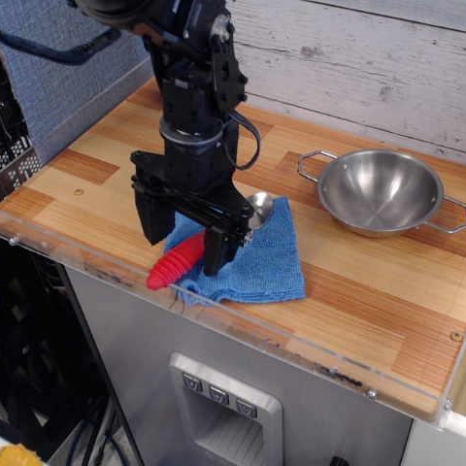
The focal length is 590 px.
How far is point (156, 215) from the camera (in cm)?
43.2
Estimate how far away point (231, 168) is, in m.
0.411
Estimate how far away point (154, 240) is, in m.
0.445
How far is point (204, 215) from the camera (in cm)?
40.2
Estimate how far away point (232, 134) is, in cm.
39.1
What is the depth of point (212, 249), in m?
0.402
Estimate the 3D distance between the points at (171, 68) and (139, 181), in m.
0.097
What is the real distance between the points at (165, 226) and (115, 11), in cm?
22.4
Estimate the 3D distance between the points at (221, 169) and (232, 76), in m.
0.073
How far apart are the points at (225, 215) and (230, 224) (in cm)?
0.8
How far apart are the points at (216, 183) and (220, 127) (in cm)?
4.5
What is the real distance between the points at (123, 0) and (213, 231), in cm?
17.7
